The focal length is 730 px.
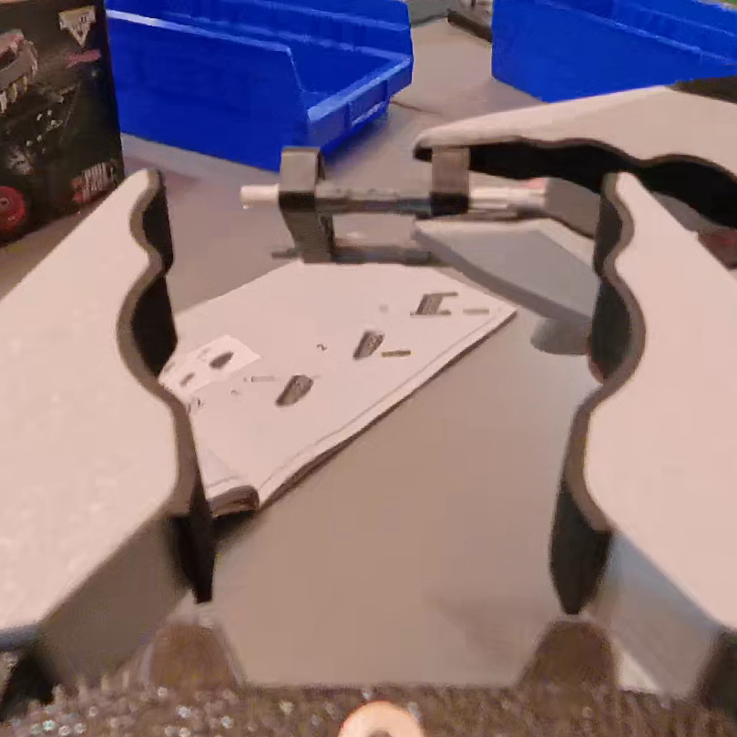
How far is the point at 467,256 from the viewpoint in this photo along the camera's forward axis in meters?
0.150

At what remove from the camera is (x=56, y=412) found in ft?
0.275

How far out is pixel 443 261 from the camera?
0.169 meters

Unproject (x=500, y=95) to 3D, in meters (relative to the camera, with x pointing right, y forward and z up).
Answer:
(0.146, 0.751, 0.303)

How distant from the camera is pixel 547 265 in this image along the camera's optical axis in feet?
0.484

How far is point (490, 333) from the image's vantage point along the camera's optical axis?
407 mm

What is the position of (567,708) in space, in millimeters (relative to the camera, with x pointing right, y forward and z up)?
(15, 57, -23)

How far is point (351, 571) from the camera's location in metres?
0.289

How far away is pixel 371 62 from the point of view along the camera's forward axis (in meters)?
0.654

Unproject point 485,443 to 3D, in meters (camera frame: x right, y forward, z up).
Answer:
(0.055, 0.342, -0.029)

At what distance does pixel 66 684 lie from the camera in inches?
2.75

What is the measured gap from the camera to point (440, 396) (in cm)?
36.5
